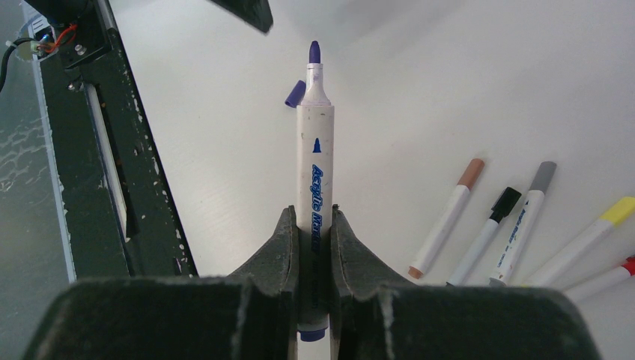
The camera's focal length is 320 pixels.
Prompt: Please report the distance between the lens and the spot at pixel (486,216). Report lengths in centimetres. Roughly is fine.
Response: 29 centimetres

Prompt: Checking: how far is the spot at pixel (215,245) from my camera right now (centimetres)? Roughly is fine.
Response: 32 centimetres

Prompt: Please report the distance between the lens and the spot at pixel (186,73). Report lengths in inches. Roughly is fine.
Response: 16 inches

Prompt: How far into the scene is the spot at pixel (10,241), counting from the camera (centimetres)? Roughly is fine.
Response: 37 centimetres

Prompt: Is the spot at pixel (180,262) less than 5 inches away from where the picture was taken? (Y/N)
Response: N

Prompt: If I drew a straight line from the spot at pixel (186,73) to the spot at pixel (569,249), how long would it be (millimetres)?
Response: 444 millimetres

